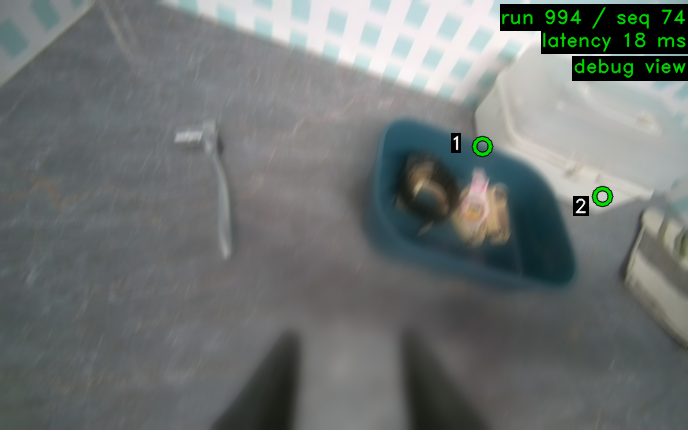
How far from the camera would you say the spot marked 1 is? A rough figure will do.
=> 31 cm.
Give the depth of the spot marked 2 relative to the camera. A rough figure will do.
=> The spot marked 2 sits about 39 cm away.
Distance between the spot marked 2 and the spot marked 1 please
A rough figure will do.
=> 26 cm
